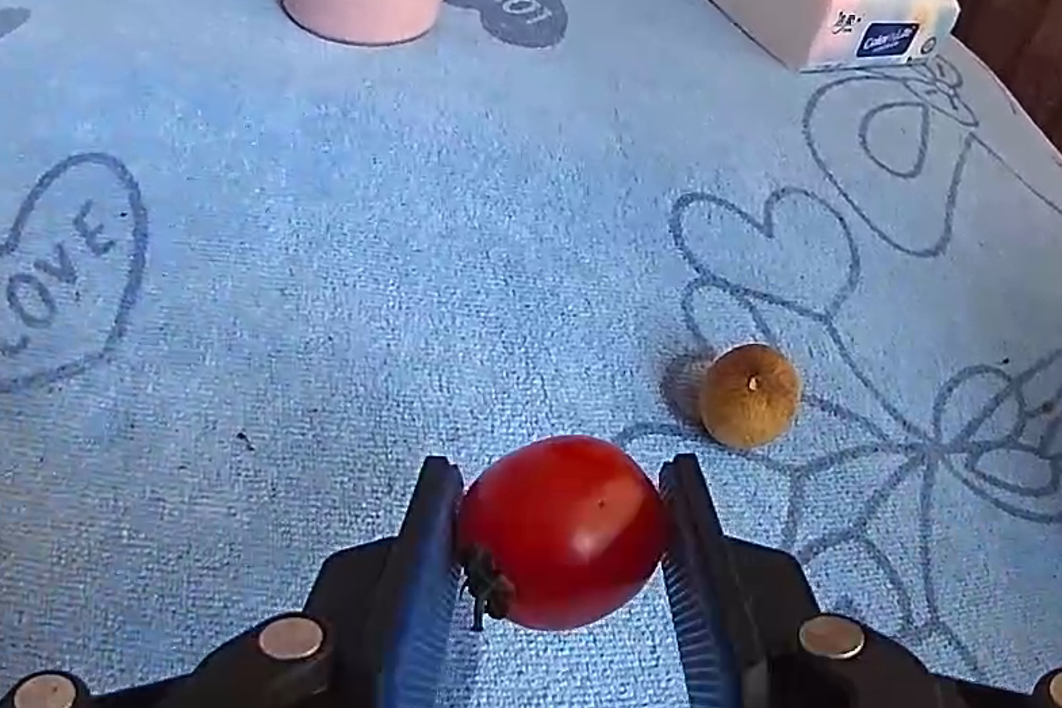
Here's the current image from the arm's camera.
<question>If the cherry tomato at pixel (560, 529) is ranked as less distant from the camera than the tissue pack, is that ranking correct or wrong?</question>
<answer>correct</answer>
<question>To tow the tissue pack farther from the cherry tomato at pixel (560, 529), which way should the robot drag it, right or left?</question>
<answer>right</answer>
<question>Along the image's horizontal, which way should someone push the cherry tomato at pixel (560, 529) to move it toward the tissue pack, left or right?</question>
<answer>right</answer>
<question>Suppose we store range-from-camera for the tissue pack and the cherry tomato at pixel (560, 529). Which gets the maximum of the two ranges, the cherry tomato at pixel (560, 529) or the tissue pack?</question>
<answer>the tissue pack</answer>
